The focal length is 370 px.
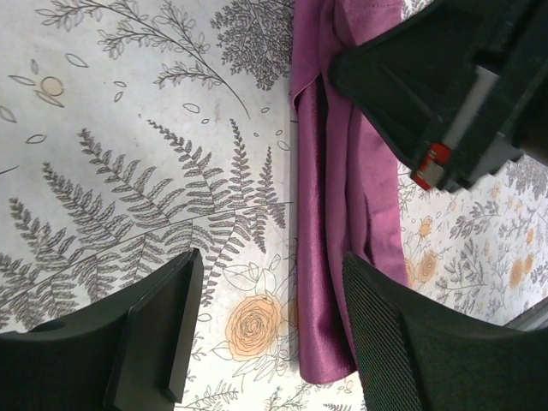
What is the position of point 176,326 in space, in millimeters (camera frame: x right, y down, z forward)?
(-30, 37, 112)

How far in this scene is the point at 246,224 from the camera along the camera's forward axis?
0.206 meters

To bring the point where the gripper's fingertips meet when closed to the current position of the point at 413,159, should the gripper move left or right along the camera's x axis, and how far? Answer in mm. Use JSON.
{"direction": "right", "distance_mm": 58}

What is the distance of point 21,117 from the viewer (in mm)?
138

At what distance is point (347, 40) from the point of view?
195mm

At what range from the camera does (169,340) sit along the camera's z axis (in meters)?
0.104

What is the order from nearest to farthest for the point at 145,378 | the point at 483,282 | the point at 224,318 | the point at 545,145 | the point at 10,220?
1. the point at 145,378
2. the point at 545,145
3. the point at 10,220
4. the point at 224,318
5. the point at 483,282

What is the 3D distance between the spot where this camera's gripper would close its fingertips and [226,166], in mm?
65

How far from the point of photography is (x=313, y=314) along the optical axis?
8.85 inches

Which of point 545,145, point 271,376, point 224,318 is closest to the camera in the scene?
point 545,145

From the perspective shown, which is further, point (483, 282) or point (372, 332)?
point (483, 282)

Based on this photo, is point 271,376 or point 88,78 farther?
point 271,376

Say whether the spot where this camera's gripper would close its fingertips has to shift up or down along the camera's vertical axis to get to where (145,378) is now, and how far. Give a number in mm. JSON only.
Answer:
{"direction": "down", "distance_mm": 20}

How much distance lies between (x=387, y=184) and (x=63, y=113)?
0.199m

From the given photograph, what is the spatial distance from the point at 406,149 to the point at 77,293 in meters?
0.155

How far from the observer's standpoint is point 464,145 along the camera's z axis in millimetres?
125

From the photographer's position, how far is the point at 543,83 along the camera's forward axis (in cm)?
10.7

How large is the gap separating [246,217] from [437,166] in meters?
0.106

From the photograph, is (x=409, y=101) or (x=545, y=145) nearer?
(x=545, y=145)

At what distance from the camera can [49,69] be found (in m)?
0.142

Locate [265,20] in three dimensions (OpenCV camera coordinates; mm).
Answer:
(-5, -99, 197)

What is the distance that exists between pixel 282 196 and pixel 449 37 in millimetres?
116

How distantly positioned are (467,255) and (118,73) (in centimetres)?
36.0

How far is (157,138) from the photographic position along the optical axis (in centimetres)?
17.0

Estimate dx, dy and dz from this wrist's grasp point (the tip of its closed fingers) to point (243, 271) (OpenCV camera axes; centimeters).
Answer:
(-1.5, 1.7, 6.0)

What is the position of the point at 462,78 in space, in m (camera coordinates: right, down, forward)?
(0.063, -0.042, 0.122)

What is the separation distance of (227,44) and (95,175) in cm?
9.1
